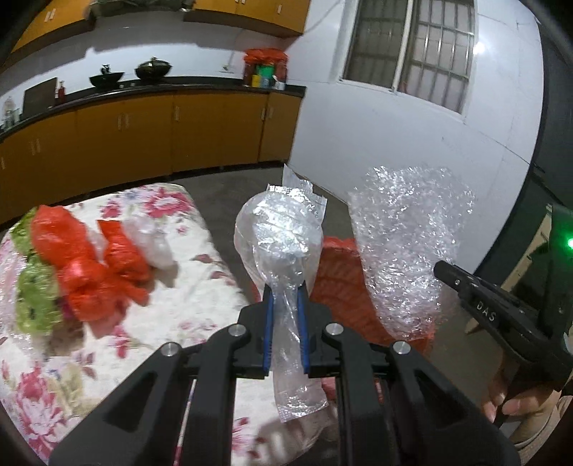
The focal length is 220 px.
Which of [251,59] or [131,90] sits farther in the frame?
[251,59]

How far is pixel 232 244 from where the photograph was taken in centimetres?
113.0

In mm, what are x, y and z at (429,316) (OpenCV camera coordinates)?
(134, 77, 163)

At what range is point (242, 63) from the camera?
5.677 ft

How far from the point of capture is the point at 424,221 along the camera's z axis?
18.2cm

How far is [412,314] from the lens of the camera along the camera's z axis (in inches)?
6.64

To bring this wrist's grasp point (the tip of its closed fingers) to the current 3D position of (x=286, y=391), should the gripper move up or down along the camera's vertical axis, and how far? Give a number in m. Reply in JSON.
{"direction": "down", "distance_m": 0.049}

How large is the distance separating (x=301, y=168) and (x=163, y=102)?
4.556 ft

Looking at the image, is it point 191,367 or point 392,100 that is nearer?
point 191,367

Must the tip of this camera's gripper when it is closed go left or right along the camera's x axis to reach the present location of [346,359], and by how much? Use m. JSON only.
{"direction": "right", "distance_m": 0.021}

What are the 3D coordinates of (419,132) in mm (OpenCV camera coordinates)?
(858, -647, 1105)

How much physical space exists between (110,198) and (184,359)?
0.489 m

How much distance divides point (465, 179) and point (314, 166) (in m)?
1.291

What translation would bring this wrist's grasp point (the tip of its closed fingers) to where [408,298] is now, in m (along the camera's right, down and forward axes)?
(0.112, 0.023, 0.040)

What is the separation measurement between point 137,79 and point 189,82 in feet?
1.725

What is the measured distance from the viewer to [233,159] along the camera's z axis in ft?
5.925

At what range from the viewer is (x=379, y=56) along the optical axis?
4.141 ft

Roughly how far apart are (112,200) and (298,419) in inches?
20.32

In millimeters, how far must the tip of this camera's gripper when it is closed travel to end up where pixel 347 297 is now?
353

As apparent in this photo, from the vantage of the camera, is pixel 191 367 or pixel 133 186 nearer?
pixel 191 367

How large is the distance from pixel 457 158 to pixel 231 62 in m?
2.134

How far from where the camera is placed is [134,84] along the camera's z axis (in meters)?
1.052

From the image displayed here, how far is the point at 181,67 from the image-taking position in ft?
4.675

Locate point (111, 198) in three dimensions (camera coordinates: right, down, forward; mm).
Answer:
(-389, -79, 374)

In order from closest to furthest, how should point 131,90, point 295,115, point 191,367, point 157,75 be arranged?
point 191,367 → point 131,90 → point 157,75 → point 295,115

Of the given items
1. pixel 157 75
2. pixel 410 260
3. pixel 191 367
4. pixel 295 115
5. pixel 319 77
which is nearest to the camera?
pixel 191 367

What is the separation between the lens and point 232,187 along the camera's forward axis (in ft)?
5.380
